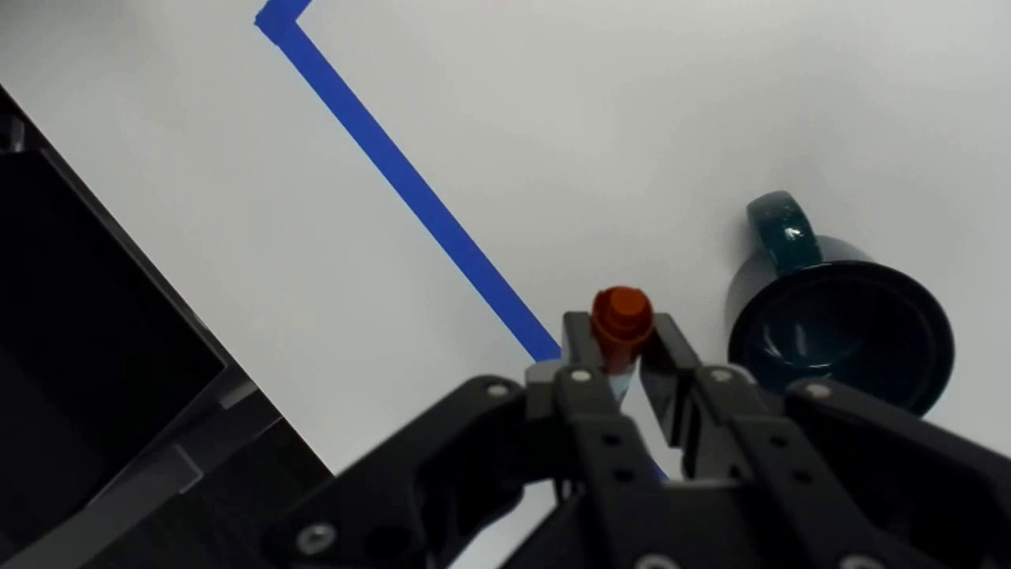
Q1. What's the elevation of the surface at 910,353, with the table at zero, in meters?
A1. 0.072m.

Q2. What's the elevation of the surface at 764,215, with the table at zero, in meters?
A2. 0.062m.

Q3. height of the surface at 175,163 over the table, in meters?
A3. 0.000m.

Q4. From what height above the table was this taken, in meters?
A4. 0.400m.

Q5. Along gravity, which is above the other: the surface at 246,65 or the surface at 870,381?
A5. The surface at 870,381.

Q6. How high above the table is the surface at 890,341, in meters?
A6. 0.053m.

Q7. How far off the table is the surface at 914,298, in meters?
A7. 0.092m.

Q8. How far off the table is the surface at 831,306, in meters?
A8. 0.028m.

